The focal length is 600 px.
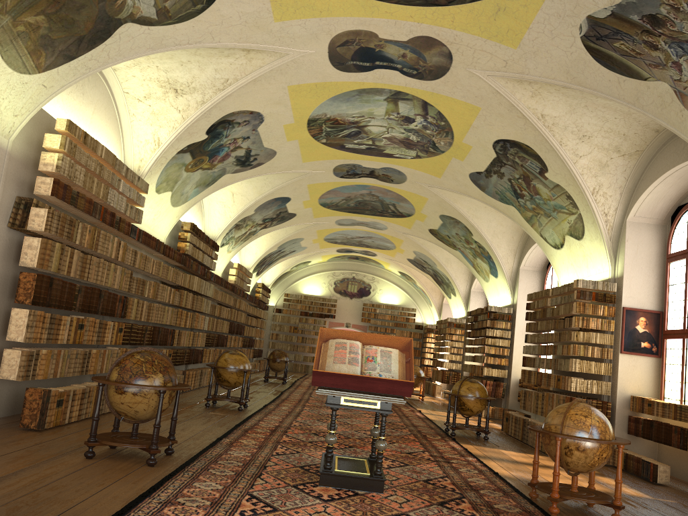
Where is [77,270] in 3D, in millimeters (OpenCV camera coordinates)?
(-4589, 9, 10263)

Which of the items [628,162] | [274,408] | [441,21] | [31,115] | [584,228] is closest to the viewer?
[31,115]

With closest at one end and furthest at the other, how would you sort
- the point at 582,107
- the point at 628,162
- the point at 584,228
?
1. the point at 582,107
2. the point at 628,162
3. the point at 584,228

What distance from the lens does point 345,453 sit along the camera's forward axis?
9.82 meters

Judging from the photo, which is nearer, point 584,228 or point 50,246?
point 50,246

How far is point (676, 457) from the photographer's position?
11752 millimetres

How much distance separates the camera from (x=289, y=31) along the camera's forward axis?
10.8 m

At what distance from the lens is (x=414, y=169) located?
1818cm

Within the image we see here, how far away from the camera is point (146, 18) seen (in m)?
9.13

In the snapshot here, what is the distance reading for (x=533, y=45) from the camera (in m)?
10.0

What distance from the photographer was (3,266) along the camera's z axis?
9171mm

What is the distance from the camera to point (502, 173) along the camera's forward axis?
609 inches

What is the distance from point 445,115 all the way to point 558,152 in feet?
8.94

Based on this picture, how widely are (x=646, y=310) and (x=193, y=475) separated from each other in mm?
10192

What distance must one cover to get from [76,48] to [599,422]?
29.4ft

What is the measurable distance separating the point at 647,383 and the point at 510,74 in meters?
7.08

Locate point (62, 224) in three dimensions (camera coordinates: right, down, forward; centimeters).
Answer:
(-450, -72, 954)

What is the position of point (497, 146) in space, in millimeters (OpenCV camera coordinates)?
(3664, -2954, 14218)

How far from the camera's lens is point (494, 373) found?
2043cm

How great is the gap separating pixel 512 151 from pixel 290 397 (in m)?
10.2

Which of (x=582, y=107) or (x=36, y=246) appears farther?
(x=582, y=107)

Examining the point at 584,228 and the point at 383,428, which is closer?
the point at 383,428

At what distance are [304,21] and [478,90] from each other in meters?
3.89
